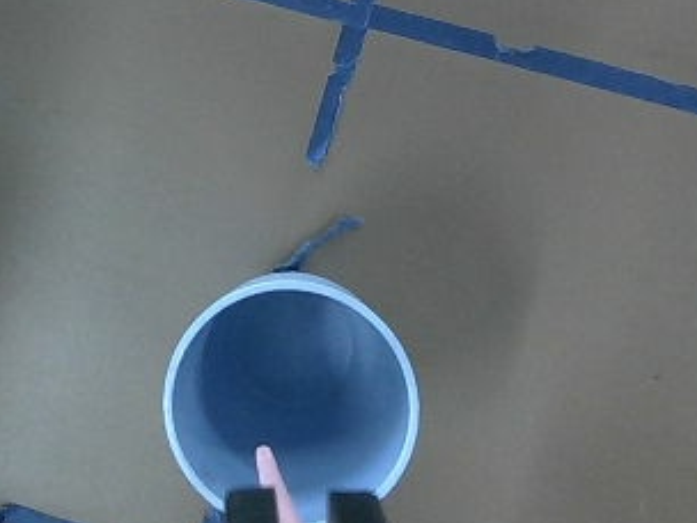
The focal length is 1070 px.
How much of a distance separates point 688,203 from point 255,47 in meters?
0.181

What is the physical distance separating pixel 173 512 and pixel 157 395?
49 millimetres

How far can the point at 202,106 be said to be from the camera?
0.426 metres

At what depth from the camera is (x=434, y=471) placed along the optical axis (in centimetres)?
44.4

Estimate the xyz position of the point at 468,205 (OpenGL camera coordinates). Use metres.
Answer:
(0.047, 0.023, -0.433)

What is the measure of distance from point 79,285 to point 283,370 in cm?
9.0

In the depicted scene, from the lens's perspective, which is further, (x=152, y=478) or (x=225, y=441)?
(x=152, y=478)

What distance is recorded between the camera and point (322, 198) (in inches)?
16.96

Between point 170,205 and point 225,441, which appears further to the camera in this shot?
point 170,205

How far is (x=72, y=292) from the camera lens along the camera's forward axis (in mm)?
433

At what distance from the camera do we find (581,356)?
1.443 ft

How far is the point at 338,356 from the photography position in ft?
1.424

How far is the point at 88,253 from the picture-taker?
431 millimetres

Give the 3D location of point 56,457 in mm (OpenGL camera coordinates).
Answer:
(-121, -82, -440)

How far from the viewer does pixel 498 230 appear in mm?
434

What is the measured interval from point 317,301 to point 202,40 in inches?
4.53

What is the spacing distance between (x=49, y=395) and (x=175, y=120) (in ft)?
0.412

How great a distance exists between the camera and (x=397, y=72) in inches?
16.78

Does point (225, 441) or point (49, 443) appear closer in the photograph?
point (225, 441)

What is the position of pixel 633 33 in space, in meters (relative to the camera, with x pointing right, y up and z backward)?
(0.111, 0.090, -0.427)

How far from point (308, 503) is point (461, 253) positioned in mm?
131
